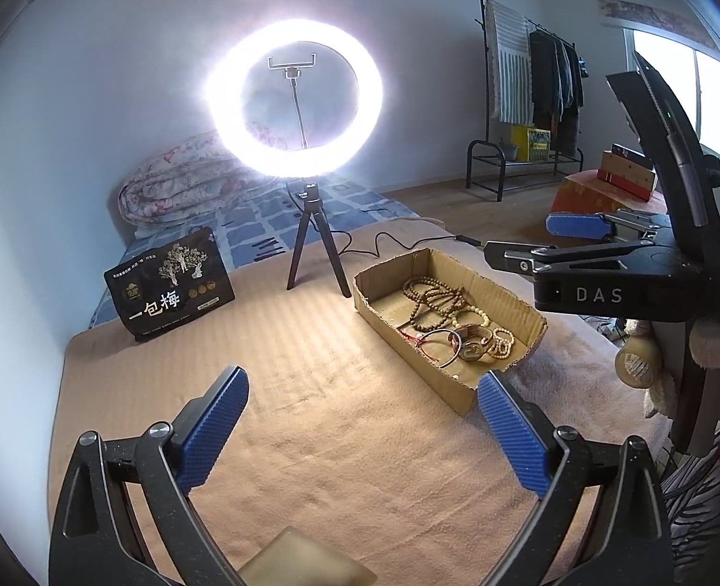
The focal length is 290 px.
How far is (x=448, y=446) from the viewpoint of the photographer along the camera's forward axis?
0.920 ft

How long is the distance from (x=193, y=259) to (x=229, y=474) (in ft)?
1.223

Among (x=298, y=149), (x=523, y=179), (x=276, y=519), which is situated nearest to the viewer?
(x=276, y=519)

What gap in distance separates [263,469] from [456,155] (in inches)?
92.22

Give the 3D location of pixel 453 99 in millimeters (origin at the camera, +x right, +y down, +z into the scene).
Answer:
(703, -1451, 1746)

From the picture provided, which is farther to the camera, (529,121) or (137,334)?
(529,121)

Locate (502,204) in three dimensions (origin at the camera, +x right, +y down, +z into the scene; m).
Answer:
(0.931, -0.573, 1.674)

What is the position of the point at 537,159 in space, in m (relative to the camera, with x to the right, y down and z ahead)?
(1.406, -1.048, 1.802)

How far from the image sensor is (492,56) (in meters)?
1.268

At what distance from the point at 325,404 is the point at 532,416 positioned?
0.991 ft

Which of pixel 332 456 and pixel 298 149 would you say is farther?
pixel 298 149

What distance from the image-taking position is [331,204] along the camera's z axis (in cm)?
94.4

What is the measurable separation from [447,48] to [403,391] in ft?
7.548

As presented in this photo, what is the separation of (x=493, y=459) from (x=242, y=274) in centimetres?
58.3

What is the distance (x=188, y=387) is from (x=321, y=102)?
479mm

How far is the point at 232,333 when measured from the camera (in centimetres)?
45.9

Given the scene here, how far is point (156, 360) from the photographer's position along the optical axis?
407 millimetres

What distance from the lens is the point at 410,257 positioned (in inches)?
19.50

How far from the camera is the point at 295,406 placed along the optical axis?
0.342 metres

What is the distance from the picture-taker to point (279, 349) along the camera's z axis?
0.425m

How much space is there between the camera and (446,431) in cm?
29.7

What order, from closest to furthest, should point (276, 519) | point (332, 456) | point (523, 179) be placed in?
point (276, 519) < point (332, 456) < point (523, 179)

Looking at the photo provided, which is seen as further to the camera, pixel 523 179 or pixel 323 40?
pixel 523 179
